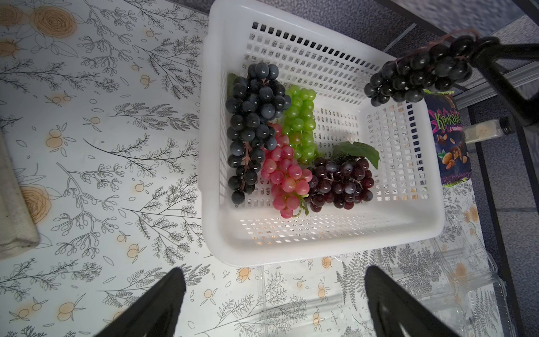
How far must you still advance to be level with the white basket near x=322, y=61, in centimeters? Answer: 26.0 centimeters.
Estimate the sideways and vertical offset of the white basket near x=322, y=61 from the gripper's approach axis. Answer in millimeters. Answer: Right 77 millimeters; up 93 millimeters.
